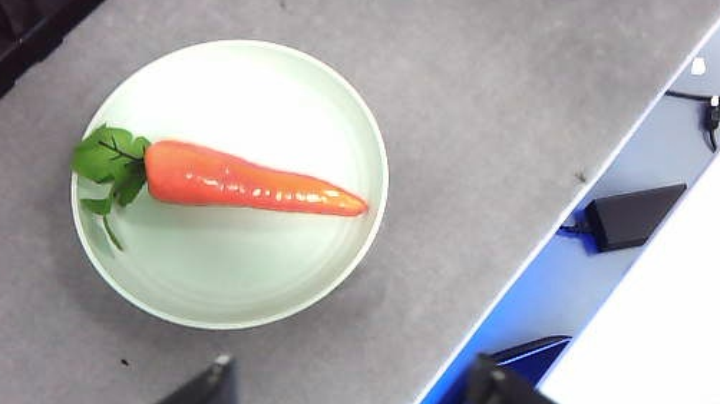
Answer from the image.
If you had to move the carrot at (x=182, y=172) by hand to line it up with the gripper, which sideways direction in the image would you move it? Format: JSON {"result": "right"}
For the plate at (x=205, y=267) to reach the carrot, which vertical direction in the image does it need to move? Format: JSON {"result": "up"}
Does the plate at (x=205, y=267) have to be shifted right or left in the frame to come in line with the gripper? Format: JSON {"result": "right"}
